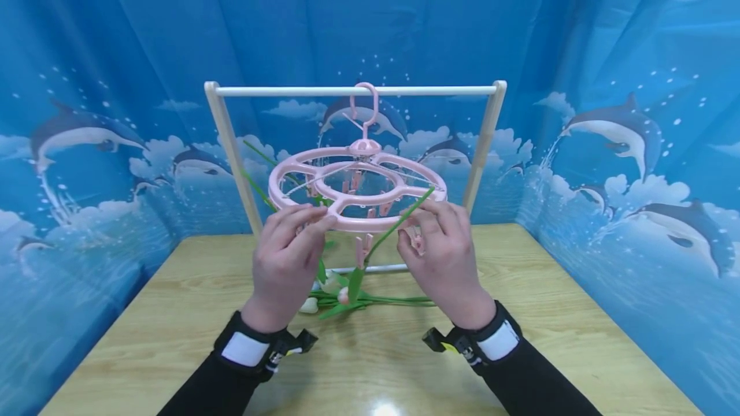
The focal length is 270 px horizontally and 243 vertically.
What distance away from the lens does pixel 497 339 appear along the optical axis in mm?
323

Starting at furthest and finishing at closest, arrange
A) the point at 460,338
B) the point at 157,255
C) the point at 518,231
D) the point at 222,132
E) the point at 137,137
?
1. the point at 518,231
2. the point at 157,255
3. the point at 137,137
4. the point at 222,132
5. the point at 460,338

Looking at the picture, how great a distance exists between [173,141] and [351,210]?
0.413m

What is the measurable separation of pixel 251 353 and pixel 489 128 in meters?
0.489

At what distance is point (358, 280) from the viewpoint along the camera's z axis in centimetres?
43.5

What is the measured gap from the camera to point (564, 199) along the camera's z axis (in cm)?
65.5

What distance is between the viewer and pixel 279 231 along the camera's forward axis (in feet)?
1.054

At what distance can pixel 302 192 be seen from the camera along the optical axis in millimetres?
568

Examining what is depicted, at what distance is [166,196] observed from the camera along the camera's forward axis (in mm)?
680

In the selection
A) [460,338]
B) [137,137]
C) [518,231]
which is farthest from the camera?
[518,231]

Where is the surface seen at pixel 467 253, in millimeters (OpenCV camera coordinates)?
(113, 59, 321)

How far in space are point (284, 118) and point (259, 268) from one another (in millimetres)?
396

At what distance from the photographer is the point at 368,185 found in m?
0.695

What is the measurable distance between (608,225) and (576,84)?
0.314 metres

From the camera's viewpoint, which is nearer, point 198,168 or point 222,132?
point 222,132

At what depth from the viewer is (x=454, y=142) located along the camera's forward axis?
63.3 cm

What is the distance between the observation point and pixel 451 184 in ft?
2.365

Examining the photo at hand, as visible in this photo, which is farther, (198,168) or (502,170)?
(502,170)

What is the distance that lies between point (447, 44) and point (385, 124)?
0.640ft

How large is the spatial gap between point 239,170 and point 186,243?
17.12 inches

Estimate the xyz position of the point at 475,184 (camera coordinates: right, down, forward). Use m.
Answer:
(0.196, -0.049, 0.516)

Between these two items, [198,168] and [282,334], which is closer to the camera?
[282,334]

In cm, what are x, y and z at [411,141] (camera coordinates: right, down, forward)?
(9.3, -17.2, 63.2)
